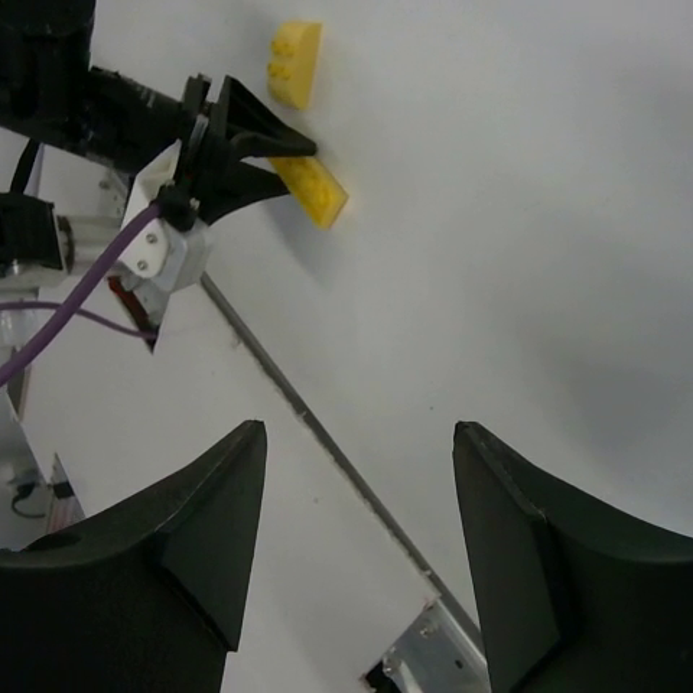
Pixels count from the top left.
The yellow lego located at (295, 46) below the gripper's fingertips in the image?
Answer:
no
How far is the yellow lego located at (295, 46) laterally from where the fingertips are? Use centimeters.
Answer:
left 4.8 cm
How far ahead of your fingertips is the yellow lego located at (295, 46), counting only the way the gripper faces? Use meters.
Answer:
0.363 m
